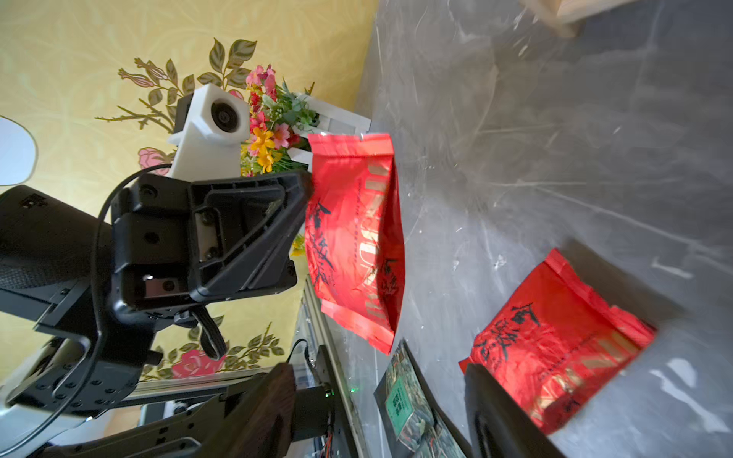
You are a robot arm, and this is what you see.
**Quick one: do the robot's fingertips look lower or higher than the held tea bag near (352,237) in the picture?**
lower

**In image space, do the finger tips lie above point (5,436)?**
yes

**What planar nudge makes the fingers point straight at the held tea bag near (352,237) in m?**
left 0.011 m and up 0.031 m

